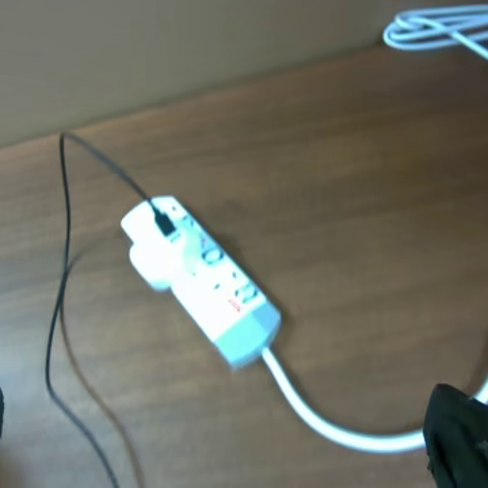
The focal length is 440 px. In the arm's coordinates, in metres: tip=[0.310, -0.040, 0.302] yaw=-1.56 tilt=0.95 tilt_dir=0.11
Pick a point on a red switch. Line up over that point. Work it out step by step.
Red switch: pixel (235, 305)
Where the gripper would land: (269, 468)
Error right in the picture ~ -0.025 m
Error up in the picture ~ 0.137 m
Picture right, in the arm's axes = (cos(yaw), sin(yaw)) = (cos(-1.56), sin(-1.56)) = (0.011, -1.000)
Picture up, in the arm's axes = (-sin(yaw), cos(yaw)) = (1.000, 0.011)
Move = error right * picture right + error up * picture up = -0.025 * (0.011, -1.000) + 0.137 * (1.000, 0.011) = (0.137, 0.027) m
Goal = tip + move = (0.310, -0.040) + (0.137, 0.027) = (0.447, -0.013) m
Length of the move = sqrt(0.137**2 + 0.027**2) = 0.140 m
Lined up before the move (within 0.02 m)? 0.140 >= 0.02, so no
